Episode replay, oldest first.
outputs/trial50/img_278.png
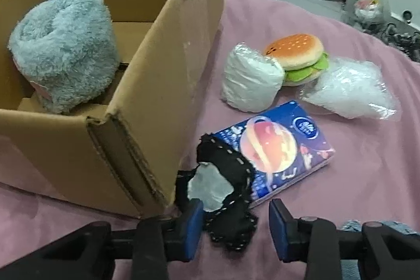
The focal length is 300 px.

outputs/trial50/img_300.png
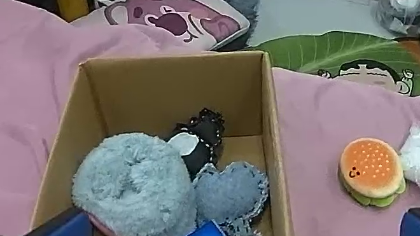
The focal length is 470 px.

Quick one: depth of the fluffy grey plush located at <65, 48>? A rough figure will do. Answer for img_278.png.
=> around 15 cm
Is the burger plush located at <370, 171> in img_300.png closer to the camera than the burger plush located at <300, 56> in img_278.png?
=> no
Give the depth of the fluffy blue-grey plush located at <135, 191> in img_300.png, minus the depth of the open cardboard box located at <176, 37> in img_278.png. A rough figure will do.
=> 18 cm
